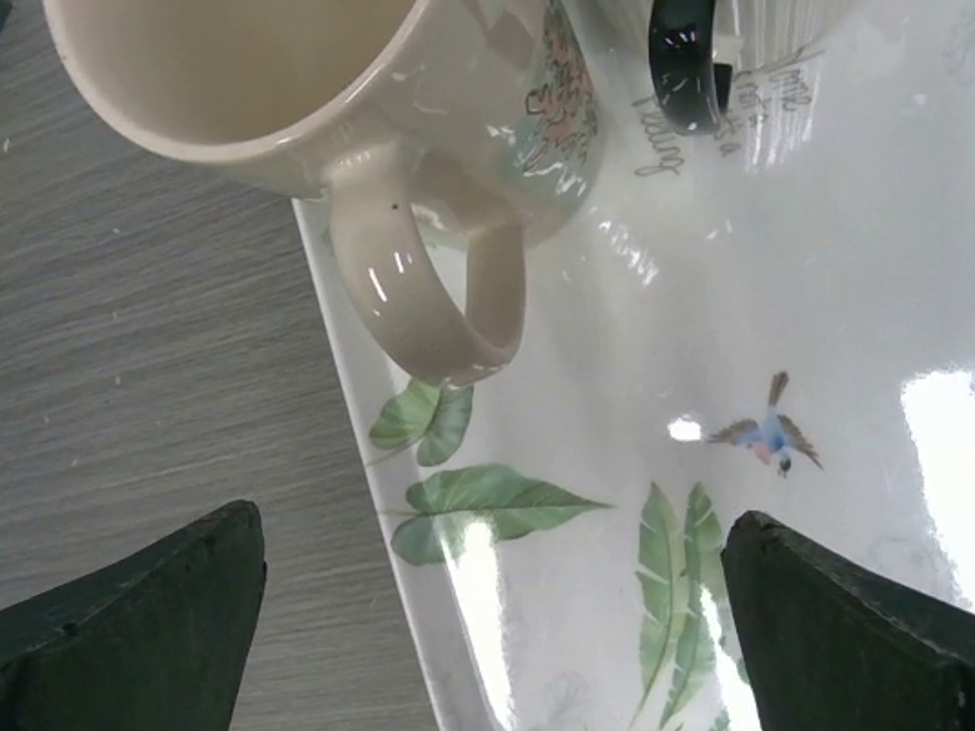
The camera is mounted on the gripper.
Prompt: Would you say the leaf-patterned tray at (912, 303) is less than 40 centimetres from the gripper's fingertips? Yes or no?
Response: yes

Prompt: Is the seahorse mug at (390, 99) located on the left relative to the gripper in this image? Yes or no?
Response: yes

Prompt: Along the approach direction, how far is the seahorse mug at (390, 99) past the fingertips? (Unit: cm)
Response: Approximately 5.3 centimetres.

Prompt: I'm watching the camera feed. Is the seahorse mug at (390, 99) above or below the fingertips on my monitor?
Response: Above.

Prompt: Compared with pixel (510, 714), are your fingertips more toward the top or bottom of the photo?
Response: Top.

